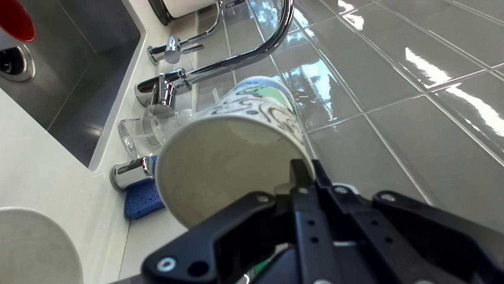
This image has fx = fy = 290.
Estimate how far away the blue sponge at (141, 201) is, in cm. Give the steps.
Physical span ≈ 5.5 cm
Edges: (134, 183), (146, 215)
Span in pixels = √((146 - 134)² + (215 - 183)²) = 34 px
Depth = focal length · physical span / span in pixels = 290 · 5.5 / 34 = 46.9 cm
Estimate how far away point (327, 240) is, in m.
0.090
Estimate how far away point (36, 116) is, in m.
0.556
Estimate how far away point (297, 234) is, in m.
0.092
